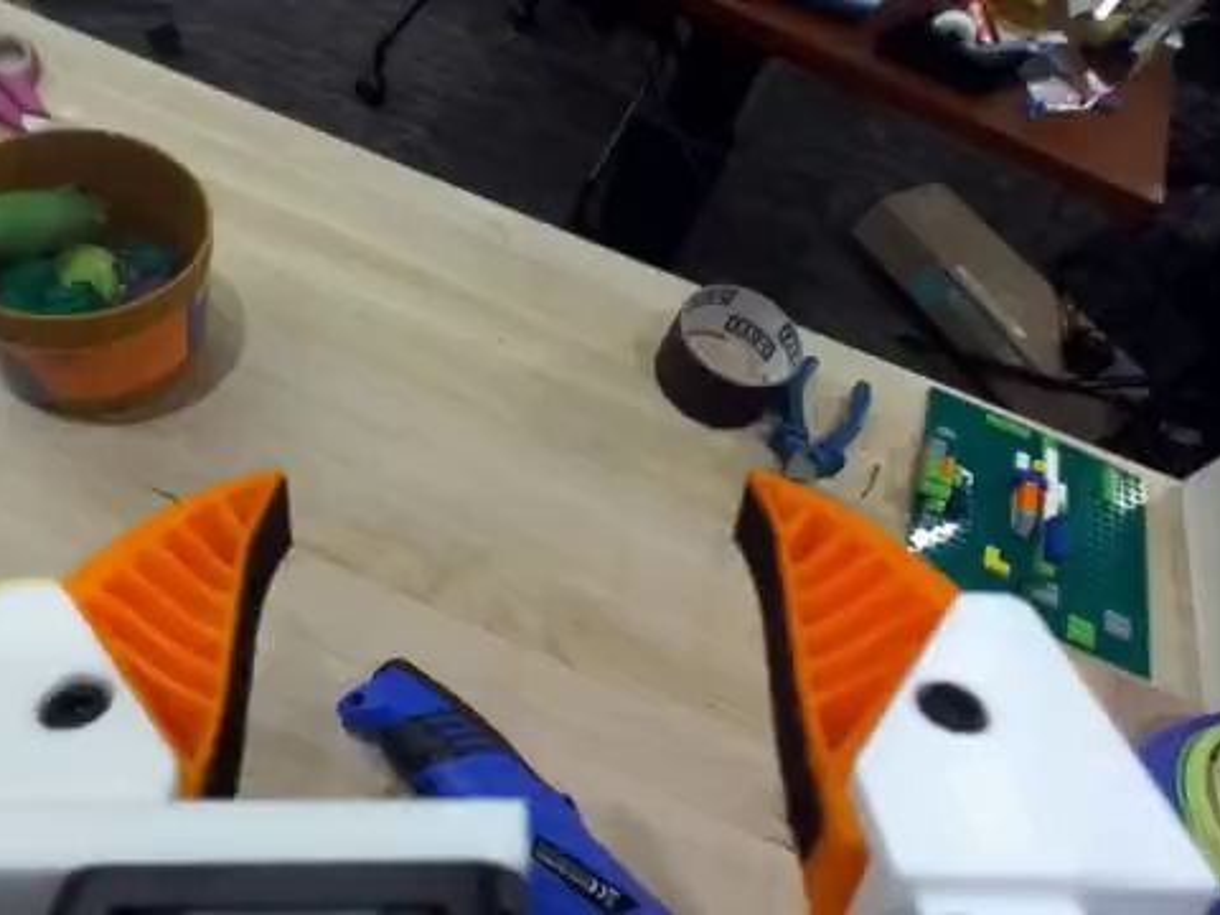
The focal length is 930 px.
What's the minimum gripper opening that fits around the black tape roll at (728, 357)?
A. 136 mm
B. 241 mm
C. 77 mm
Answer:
C
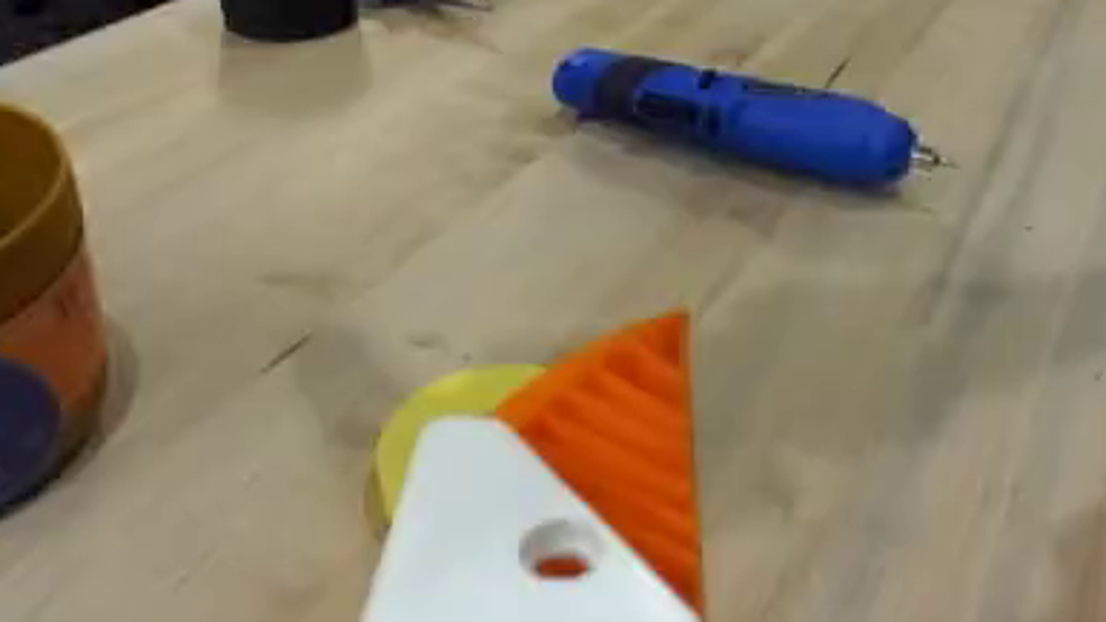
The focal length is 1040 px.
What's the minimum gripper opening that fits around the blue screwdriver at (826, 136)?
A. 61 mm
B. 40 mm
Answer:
B
